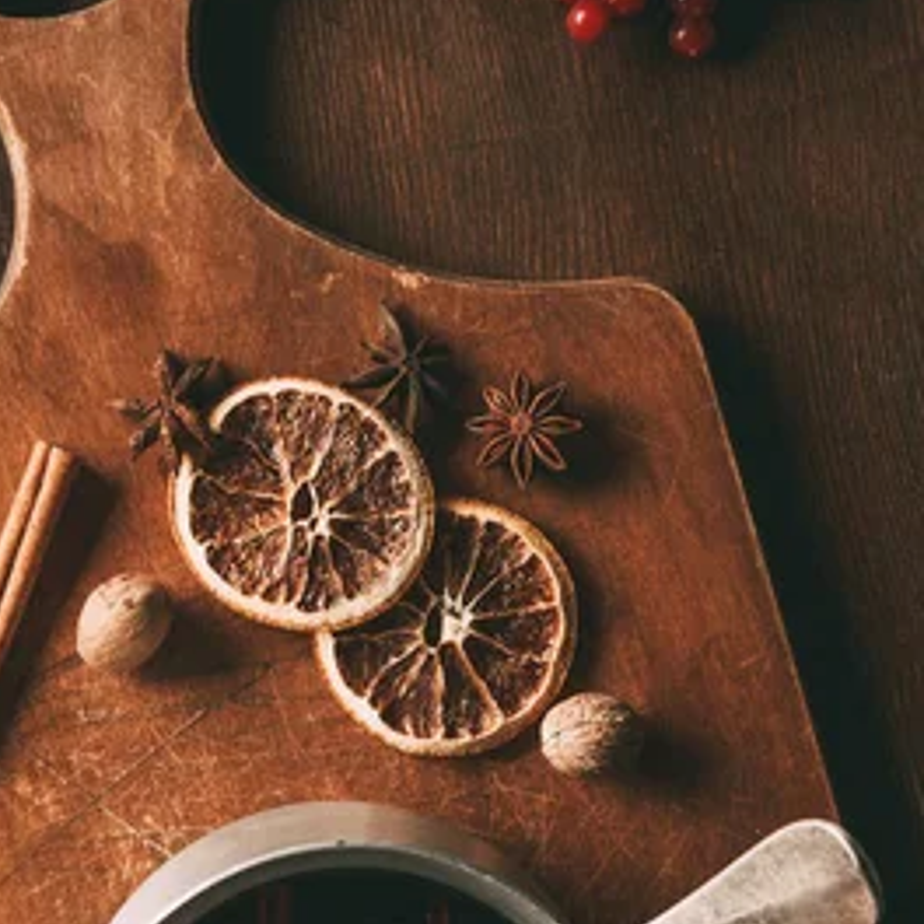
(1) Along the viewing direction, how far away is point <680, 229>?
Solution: About 83.0 centimeters.
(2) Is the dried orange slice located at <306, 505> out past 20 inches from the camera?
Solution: Yes.
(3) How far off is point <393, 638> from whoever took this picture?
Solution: About 77.1 centimeters.
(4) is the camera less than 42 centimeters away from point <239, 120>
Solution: No.
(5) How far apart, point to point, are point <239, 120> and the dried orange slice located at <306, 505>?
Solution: About 11.2 centimeters.
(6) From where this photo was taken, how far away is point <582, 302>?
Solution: About 79.4 centimeters.
